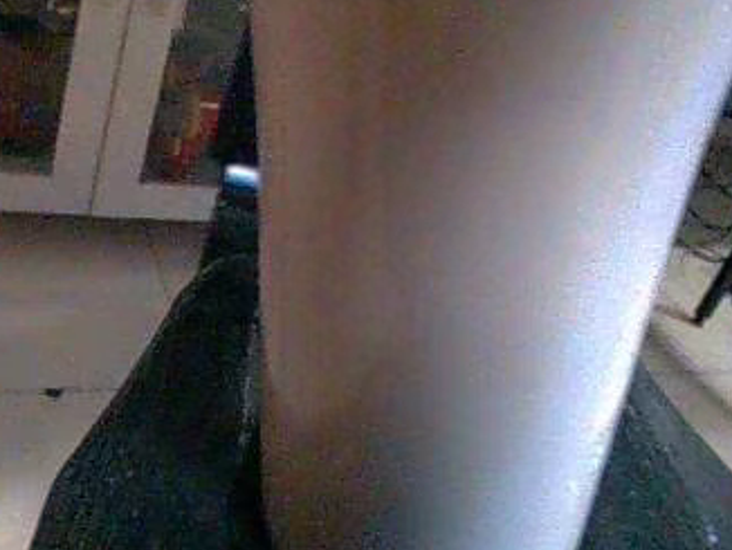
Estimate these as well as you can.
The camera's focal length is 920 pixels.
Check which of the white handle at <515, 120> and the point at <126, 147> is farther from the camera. point at <126, 147>
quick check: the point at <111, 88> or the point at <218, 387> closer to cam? point at <218, 387>
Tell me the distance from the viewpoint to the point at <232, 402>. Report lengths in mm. 66
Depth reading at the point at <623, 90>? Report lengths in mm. 53
